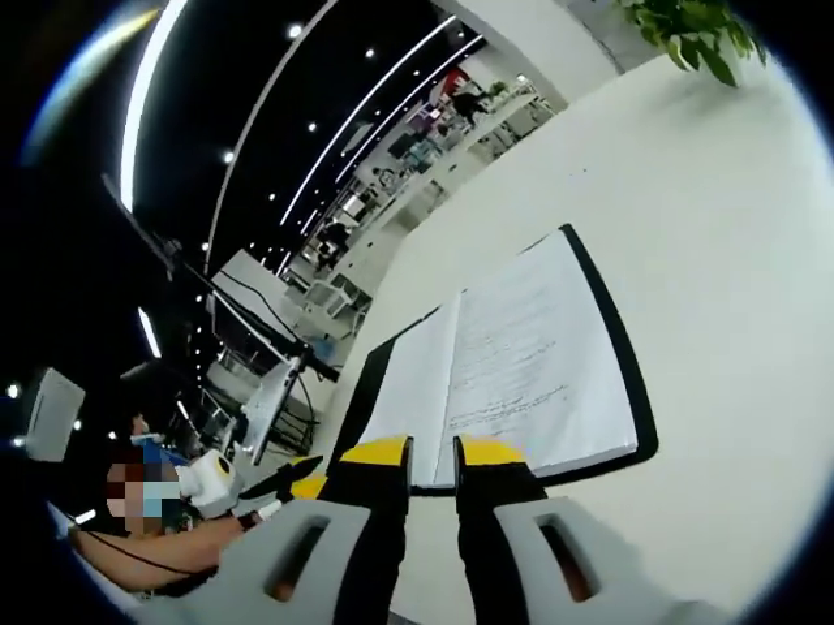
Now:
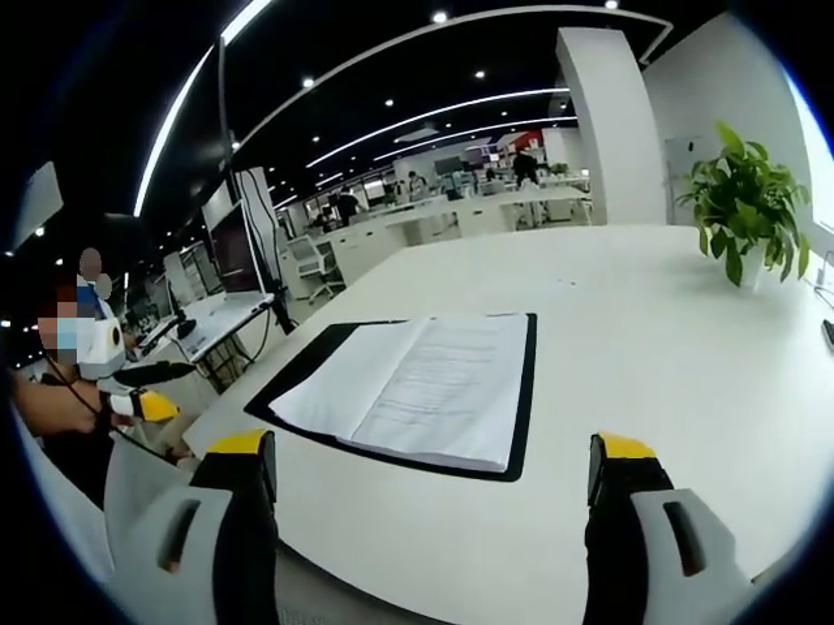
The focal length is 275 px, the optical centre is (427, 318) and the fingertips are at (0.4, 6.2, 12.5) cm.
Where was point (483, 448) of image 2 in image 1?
[603, 433]
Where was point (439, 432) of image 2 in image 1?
[536, 433]
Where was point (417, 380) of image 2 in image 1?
[480, 375]
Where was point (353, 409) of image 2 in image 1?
[426, 442]
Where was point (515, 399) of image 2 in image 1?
[606, 339]
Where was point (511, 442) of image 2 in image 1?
[629, 404]
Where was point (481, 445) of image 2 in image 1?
[598, 429]
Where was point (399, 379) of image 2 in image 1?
[458, 384]
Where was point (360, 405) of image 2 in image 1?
[430, 435]
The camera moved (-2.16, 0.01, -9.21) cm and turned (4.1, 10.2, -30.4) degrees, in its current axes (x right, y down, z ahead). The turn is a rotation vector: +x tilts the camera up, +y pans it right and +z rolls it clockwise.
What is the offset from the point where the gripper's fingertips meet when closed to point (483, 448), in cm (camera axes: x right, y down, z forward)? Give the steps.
In image 1: (603, 433)
Lens distortion: too large to triangulate
Depth ≈ 24.5 cm
Right of the camera ≈ 5.5 cm
Down from the camera ≈ 12.8 cm
Offset = (right, down, depth) - fingertips = (5.5, 12.8, 24.5) - (0.4, 6.2, 12.5) = (5.1, 6.6, 12.0) cm
Is that point where the fingertips would close? no
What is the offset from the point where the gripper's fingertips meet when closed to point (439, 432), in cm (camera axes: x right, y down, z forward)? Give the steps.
In image 1: (536, 433)
Lens distortion: too large to triangulate
Depth ≈ 28.1 cm
Right of the camera ≈ 1.3 cm
Down from the camera ≈ 12.4 cm
Offset = (right, down, depth) - fingertips = (1.3, 12.4, 28.1) - (0.4, 6.2, 12.5) = (0.9, 6.2, 15.6) cm
Is that point where the fingertips would close? no
